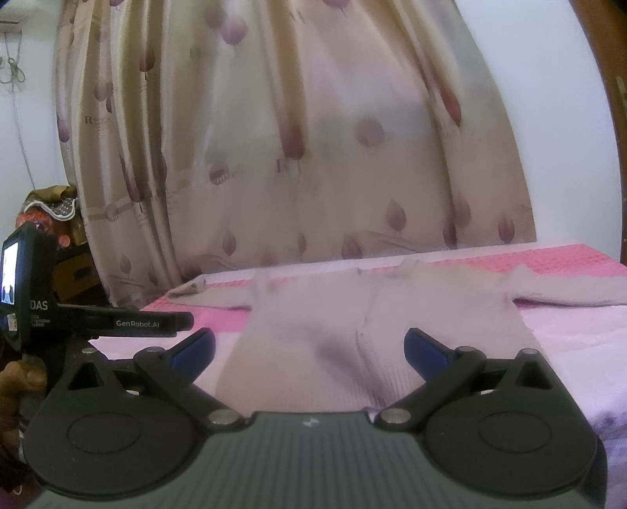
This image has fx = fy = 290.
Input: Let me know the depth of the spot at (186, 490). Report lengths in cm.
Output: ~3.4 cm
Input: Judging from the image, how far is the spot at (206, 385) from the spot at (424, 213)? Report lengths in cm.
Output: ~62.8 cm
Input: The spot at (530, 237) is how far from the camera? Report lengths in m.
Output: ~0.624 m
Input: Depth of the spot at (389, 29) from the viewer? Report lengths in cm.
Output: ~55.6 cm
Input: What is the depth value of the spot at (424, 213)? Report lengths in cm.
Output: ~70.2 cm
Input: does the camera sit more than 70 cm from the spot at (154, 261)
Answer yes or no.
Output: yes
